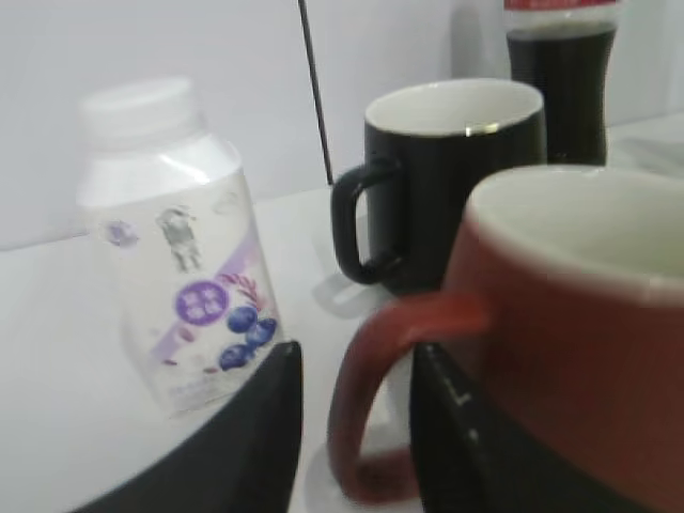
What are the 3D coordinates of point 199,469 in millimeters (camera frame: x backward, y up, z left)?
(-70, -31, 19)

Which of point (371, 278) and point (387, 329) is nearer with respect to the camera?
point (387, 329)

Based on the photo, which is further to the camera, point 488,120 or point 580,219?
point 488,120

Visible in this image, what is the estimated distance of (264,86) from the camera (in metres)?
0.363

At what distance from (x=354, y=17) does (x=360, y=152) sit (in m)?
0.095

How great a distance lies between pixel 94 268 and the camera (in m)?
0.332

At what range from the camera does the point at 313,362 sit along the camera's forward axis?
230 millimetres

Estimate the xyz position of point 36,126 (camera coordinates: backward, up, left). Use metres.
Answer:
(-0.343, 0.072, 0.197)

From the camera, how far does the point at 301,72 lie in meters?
0.365

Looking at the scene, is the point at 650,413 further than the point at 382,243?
No

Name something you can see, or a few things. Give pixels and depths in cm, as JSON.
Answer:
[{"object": "white yogurt bottle", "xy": [172, 290], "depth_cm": 18.9}, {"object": "black mug", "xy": [460, 182], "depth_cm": 21.7}]

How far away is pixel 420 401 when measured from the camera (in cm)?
10.2

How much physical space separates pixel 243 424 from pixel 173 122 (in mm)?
124

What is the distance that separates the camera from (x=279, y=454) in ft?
0.295

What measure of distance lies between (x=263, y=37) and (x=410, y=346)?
0.949 ft

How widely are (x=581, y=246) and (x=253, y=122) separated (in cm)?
27.0

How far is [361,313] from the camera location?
0.840ft

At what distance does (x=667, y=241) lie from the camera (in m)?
0.136
